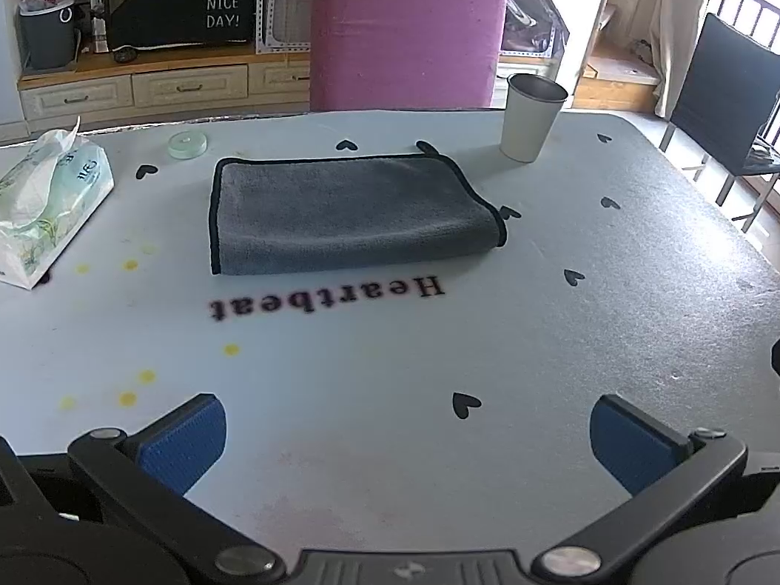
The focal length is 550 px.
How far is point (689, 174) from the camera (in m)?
2.21
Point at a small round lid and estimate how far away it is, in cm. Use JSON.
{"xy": [189, 143], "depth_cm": 63.6}
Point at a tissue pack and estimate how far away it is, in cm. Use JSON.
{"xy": [16, 229], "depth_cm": 41.2}
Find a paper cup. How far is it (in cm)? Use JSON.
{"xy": [534, 99], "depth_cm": 66.1}
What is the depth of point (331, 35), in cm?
183.4
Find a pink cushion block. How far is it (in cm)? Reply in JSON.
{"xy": [407, 29], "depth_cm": 191.8}
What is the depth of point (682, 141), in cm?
252.6
